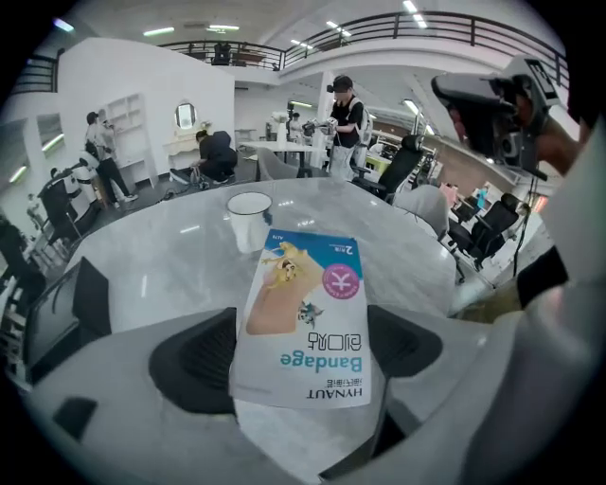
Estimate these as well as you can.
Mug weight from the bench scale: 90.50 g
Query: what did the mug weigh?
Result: 90.50 g
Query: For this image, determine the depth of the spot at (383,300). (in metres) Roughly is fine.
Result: 0.23
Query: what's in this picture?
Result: A fisheye view of a bright, open room where a gripper is at a pale marbled table with an upside-down HYNAUT bandage box and a white mug, with several people and chairs in the background.
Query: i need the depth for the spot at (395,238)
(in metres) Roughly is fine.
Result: 0.37
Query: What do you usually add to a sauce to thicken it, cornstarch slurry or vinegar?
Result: Cornstarch slurry
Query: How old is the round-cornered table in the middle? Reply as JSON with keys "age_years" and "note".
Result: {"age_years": null, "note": "can't tell the table's age from a photo"}
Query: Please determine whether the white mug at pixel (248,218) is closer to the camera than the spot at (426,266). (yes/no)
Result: Yes
